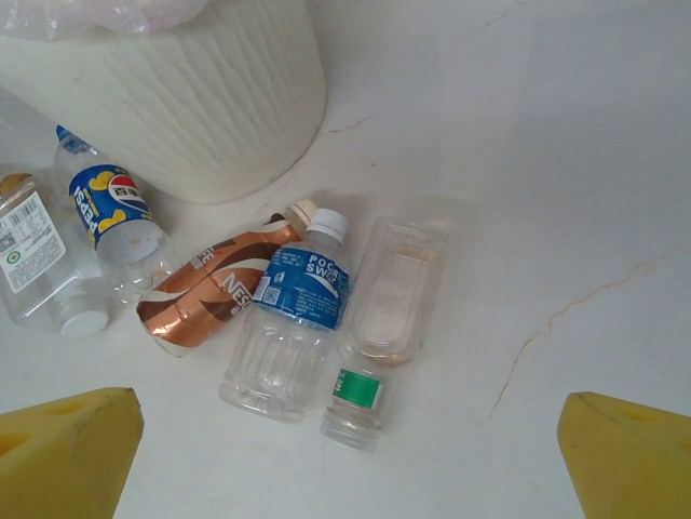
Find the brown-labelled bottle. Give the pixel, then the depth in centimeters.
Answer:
(211,297), 31.8 centimeters

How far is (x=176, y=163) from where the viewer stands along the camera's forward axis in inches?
13.26

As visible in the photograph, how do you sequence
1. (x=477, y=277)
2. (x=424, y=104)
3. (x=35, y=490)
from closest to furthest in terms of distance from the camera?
(x=35, y=490) < (x=477, y=277) < (x=424, y=104)

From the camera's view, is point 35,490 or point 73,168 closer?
point 35,490

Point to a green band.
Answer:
[356,389]

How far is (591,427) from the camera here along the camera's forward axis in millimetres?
83

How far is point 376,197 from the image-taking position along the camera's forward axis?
379 mm

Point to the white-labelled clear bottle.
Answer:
(38, 260)

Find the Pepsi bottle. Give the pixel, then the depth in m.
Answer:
(113,211), 0.363 m

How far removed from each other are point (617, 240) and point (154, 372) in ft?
1.288

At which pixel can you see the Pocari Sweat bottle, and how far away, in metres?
(292,324), 0.296 metres

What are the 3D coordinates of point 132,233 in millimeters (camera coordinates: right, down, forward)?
(-177, -22, 353)

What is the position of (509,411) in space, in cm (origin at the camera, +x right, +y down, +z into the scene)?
(11.8, 10.8, 30.0)

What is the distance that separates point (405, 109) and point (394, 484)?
32.1 cm

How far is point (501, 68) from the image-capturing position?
397 mm

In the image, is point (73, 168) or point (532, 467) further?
point (73, 168)

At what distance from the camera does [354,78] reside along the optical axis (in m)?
0.429

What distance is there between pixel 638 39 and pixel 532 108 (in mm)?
115

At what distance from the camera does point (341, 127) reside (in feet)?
1.352

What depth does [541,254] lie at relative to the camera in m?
0.332

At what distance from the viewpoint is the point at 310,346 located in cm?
30.1

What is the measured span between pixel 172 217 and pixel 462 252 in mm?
278
